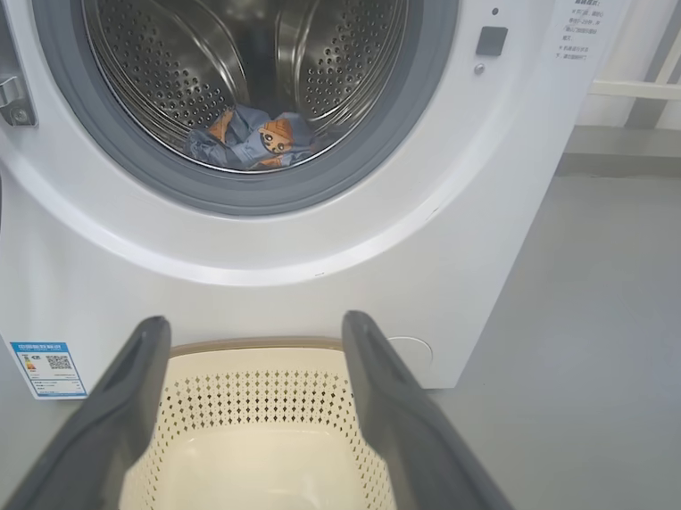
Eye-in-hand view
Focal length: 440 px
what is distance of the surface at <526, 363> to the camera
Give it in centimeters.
71.4 cm
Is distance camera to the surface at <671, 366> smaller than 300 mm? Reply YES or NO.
NO
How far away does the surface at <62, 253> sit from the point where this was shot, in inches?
15.2 in
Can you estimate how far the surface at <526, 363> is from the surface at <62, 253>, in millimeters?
660 mm
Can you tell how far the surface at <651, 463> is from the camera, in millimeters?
596 mm
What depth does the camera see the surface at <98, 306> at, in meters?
0.434 m
